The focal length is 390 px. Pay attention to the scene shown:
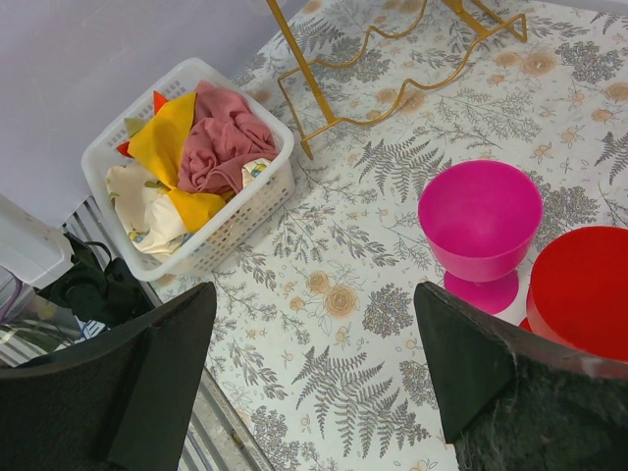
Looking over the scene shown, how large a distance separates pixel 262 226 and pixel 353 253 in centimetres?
15.2

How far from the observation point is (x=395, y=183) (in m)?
0.51

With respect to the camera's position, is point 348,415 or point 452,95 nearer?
point 348,415

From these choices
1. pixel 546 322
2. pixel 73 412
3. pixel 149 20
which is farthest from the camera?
pixel 149 20

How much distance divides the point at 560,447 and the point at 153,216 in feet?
1.59

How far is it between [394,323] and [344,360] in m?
0.07

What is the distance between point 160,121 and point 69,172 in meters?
0.27

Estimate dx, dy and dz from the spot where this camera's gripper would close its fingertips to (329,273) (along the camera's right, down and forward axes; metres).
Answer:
(0.016, 0.024, 0.341)

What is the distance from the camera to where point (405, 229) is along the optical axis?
47.7 centimetres

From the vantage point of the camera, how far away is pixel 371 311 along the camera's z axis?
0.45m

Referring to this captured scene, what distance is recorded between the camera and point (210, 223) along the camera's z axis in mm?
459

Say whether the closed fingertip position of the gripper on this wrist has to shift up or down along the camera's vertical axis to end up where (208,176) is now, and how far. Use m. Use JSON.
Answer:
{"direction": "up", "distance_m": 0.095}

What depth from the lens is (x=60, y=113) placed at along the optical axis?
0.66m

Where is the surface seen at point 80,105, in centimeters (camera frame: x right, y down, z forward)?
(-41.8, -23.8, 67.1)

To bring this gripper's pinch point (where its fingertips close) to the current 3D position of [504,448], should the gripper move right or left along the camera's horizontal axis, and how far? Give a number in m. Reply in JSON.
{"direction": "right", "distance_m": 0.040}

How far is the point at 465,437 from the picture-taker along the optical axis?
0.10 meters

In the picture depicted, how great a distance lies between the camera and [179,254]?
45.6 cm

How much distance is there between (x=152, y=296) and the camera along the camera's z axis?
587mm

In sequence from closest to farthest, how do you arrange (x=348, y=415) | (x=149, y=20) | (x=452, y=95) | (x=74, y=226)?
(x=348, y=415) < (x=452, y=95) < (x=149, y=20) < (x=74, y=226)

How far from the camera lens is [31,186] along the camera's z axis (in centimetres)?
69.1

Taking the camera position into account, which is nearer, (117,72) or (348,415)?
(348,415)

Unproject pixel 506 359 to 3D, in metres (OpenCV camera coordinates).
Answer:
(0.039, 0.024, 0.078)

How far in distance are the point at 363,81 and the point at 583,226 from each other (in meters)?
0.39

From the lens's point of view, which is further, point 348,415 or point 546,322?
point 348,415

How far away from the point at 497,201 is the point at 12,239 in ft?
1.58

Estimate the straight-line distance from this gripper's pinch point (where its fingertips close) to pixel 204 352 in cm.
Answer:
4.7

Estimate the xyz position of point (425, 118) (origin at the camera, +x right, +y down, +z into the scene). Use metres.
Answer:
(0.152, -0.172, 0.541)
